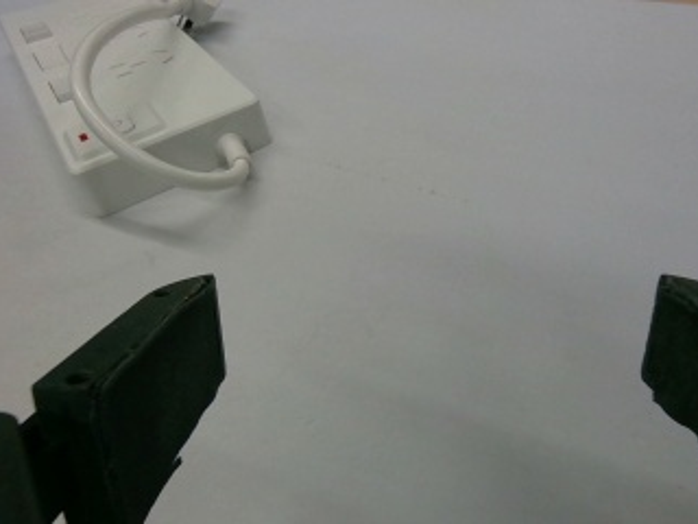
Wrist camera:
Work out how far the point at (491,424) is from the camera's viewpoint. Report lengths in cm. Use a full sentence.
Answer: From the lens, the point at (491,424) is about 13.4cm away.
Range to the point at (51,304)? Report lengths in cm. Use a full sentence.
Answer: The distance from the camera to the point at (51,304) is 18.6cm.
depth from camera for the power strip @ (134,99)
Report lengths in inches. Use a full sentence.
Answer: The z-distance from the camera to the power strip @ (134,99) is 9.2in.
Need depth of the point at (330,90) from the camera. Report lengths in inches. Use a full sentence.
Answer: The point at (330,90) sits 10.6in from the camera.
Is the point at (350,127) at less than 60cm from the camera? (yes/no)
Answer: yes
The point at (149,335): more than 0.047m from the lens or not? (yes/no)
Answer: yes
